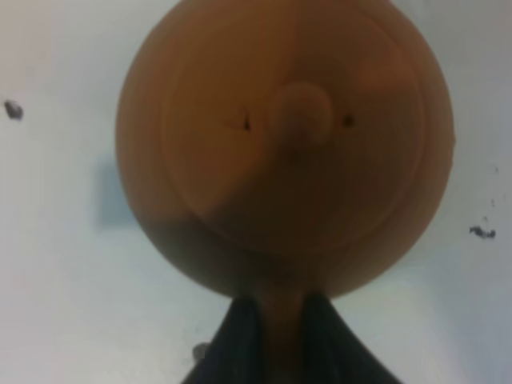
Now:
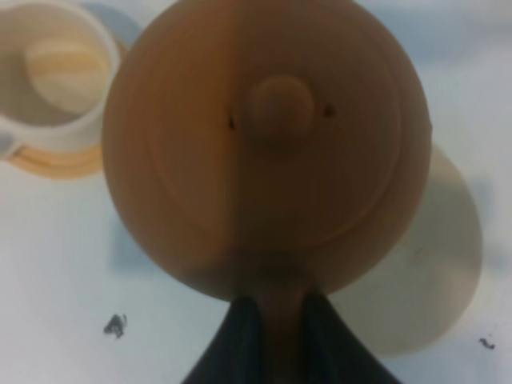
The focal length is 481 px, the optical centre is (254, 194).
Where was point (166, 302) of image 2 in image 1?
[23, 295]
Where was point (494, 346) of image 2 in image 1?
[497, 232]
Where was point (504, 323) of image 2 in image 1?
[508, 197]
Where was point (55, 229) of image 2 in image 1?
out of view
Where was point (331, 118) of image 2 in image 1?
moved
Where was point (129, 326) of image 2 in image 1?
out of view
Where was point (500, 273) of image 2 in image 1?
[489, 127]
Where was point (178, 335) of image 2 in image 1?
[52, 329]
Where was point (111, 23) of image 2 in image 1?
out of view
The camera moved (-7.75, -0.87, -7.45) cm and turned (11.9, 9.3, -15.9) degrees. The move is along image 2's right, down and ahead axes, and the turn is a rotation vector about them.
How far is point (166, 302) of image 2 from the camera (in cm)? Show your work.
Match in image 1: (23, 295)
Lens distortion: small
With the camera's turn undone = (23, 295) rotated by (-11.9, -9.3, 15.9) degrees = (-137, 329)
Parallax in x = -137 - 166 = -303 px
Pixels from centre = -137 - 254 = -391 px
Depth = (focal length * move right - pixels from centre * move ahead) / parallax = (481 * (-7.75) - (-391) * (-7.45)) / (-303) = (-3727.75 - 2912.95) / (-303) = -6640.7 / (-303) = 21.9 cm
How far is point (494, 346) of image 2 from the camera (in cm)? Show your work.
Match in image 1: (497, 232)
Lens distortion: small
With the camera's turn undone = (497, 232) rotated by (-11.9, -9.3, 15.9) degrees = (383, 384)
Parallax in x = 383 - 494 = -111 px
Pixels from centre = 383 - 254 = 129 px
Depth = (focal length * move right - pixels from centre * move ahead) / parallax = (481 * (-7.75) - 129 * (-7.45)) / (-111) = (-3727.75 - (-961.05)) / (-111) = -2766.7 / (-111) = 24.9 cm
